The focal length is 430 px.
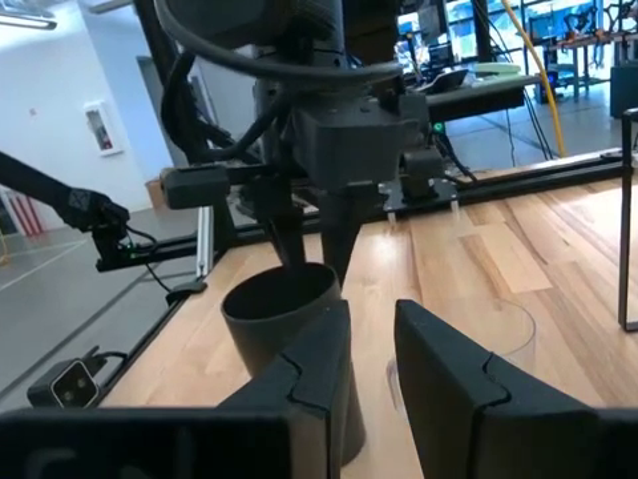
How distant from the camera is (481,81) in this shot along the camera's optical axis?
42.56 inches

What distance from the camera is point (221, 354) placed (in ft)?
1.471

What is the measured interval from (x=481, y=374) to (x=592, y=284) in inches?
16.56

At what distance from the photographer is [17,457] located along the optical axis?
0.037 metres

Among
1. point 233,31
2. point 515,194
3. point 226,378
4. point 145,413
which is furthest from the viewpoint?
point 515,194

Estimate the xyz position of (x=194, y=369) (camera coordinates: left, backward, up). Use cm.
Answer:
(12.4, -43.6, -13.0)

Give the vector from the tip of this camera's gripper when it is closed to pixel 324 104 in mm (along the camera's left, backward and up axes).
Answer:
(12, -112, 88)

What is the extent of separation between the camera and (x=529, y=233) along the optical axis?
0.545m

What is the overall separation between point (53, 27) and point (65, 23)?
0.423 ft

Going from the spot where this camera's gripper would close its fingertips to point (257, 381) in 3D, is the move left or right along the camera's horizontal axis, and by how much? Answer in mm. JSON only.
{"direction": "left", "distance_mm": 25}

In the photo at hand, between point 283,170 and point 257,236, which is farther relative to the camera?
point 257,236

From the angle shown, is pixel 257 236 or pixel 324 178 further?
pixel 257 236

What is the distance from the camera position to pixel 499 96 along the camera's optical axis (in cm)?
105.6

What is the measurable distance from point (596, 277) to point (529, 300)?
0.078 m

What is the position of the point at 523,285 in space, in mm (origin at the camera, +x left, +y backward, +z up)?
(-211, -435, -47)

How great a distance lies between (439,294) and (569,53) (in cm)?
446.8

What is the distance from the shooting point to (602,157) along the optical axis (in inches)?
27.99

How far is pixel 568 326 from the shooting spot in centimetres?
35.9

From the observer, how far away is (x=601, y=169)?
669 mm

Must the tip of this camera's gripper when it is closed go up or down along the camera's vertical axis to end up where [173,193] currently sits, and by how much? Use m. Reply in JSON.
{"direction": "up", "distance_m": 0.042}

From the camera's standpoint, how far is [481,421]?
6.1 cm

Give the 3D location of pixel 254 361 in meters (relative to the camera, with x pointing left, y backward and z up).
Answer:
(0.037, -0.252, -0.071)

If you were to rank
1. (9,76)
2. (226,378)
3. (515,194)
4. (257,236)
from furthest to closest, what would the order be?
(9,76) > (257,236) > (515,194) > (226,378)

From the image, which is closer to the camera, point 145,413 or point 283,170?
point 145,413

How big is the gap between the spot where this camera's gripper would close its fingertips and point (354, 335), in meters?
0.321

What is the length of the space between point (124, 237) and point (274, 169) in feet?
2.248

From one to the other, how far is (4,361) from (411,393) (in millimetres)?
3096
